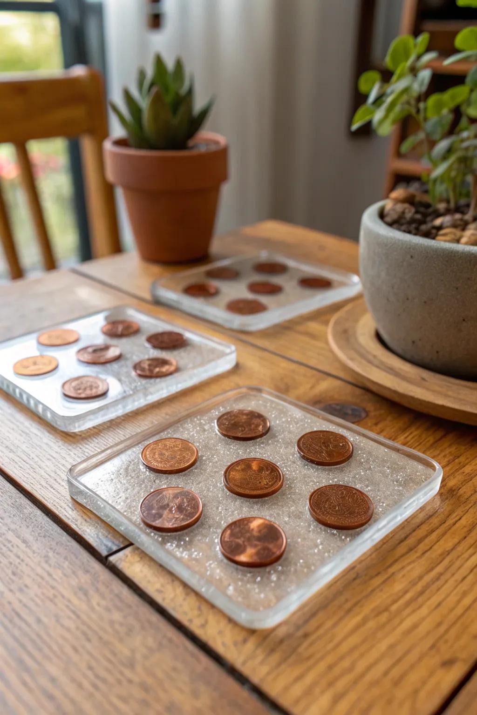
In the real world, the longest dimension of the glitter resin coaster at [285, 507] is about 12.1 centimetres.
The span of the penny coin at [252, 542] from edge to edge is 2.1 centimetres.
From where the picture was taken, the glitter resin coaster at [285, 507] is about 33.1 centimetres away.
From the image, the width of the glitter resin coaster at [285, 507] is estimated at 8.0 centimetres.
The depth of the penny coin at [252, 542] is 31.5 centimetres.
